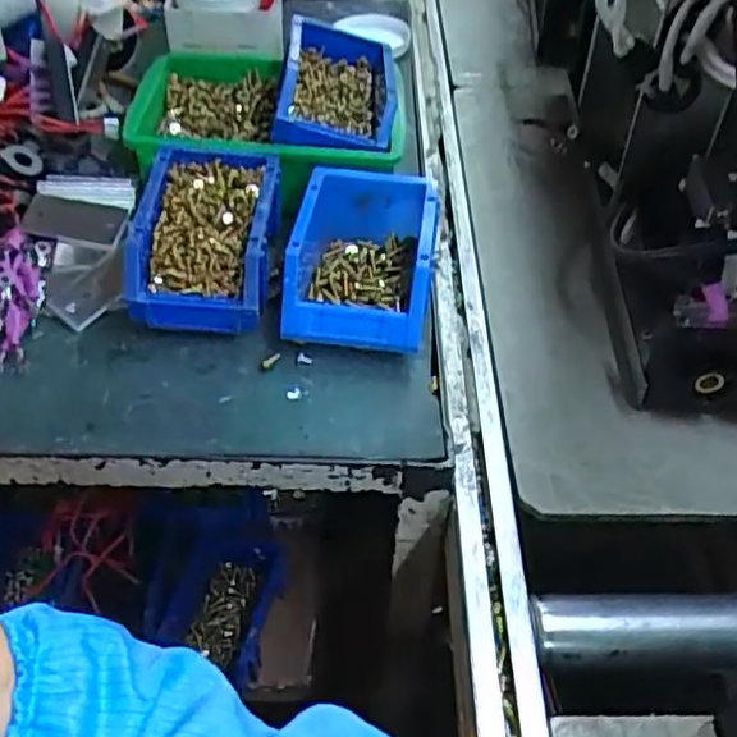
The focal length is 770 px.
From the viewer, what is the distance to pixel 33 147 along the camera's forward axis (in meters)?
0.71

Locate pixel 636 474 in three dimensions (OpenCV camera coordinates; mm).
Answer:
(197, 78, 567)

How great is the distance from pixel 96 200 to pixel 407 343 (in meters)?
0.31

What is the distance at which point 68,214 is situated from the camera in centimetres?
65.5

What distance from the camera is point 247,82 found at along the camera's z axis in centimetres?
75.6

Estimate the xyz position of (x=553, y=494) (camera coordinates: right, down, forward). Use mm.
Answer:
(132, 90, 551)

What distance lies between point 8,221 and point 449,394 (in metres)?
0.38

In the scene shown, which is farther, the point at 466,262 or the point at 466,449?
the point at 466,262

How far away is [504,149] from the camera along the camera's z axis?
0.88 meters

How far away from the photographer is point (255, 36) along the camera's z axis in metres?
0.79

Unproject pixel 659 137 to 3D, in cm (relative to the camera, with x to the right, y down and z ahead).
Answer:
(25.3, -20.1, 67.1)

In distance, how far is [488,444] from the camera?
22.90 inches

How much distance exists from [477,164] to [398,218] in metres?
0.21

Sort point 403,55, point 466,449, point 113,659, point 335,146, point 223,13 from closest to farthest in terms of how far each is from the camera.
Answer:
point 113,659 → point 466,449 → point 335,146 → point 223,13 → point 403,55

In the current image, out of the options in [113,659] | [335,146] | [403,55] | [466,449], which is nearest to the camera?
[113,659]

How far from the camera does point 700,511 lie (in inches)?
21.40

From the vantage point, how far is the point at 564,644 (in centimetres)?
50.0

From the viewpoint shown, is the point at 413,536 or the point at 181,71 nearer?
the point at 413,536

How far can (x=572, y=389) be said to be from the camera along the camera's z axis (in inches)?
24.44

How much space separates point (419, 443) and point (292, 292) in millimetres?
152

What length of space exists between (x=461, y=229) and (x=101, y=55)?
0.41 meters

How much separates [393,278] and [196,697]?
388mm

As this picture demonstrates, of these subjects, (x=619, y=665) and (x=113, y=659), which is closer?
(x=113, y=659)
